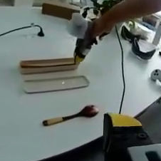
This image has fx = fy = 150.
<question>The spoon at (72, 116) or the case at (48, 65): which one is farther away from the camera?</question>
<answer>case</answer>
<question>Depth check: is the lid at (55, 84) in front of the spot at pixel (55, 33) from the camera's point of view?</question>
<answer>Yep</answer>
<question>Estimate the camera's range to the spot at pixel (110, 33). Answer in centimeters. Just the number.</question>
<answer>111.4</answer>
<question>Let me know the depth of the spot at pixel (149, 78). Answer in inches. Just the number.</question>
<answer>29.1</answer>
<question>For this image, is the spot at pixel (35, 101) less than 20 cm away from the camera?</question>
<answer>Nope</answer>
